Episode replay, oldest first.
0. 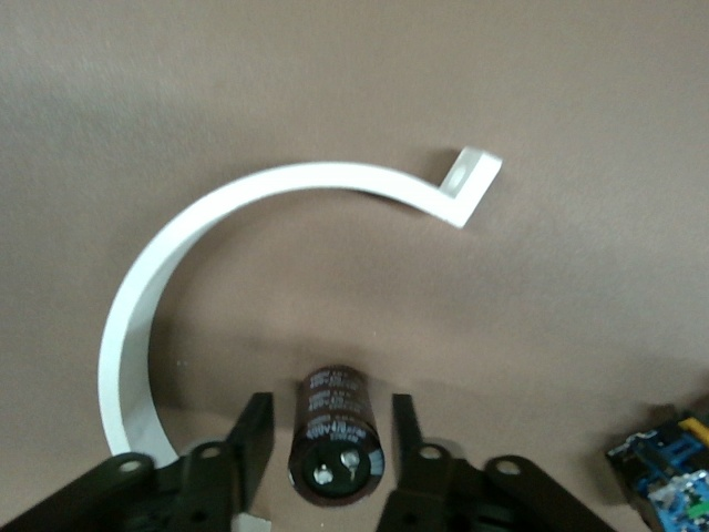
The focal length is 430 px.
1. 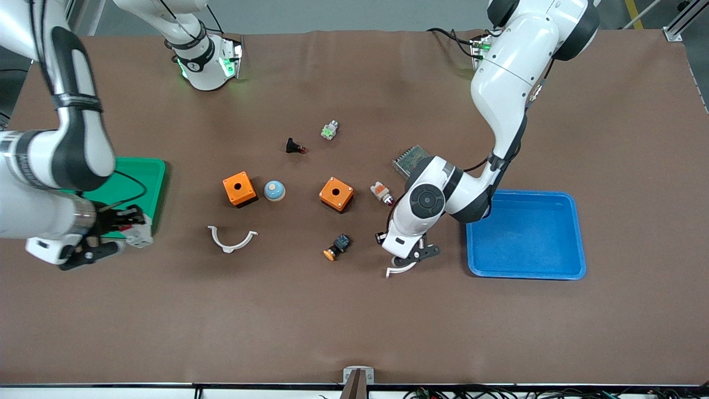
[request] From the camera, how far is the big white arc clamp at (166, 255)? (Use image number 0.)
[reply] Approx. 13.3 centimetres
